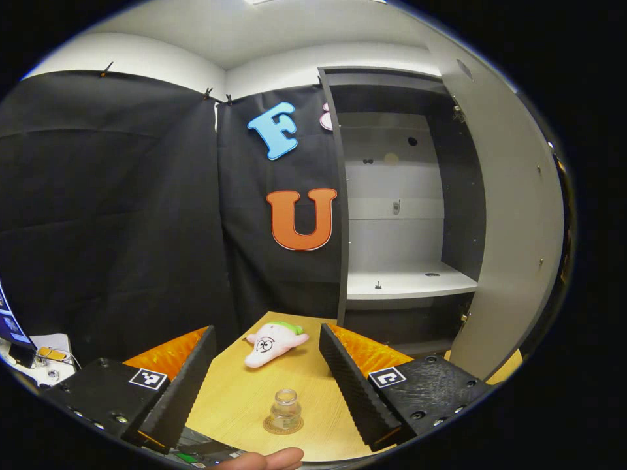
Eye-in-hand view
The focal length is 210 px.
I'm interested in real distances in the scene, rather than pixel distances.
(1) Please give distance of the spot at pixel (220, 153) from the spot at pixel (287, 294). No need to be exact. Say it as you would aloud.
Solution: thirty-five inches
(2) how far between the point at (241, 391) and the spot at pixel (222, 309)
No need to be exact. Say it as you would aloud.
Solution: twenty-four inches
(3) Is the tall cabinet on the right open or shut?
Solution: Open
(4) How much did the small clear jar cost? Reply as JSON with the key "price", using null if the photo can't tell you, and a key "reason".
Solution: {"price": null, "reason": "The photo does not show what the jar cost."}
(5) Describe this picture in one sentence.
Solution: A fisheye view between two gripper jaws shows a wooden table with a pink plush toy and a small clear jar, with black curtains, colorful letters and a cabinet behind it.
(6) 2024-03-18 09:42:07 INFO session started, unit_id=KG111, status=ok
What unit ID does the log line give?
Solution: The log line gives the unit ID as KG111.
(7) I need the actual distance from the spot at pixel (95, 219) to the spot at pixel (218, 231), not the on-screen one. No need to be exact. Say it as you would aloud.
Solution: twenty-three inches
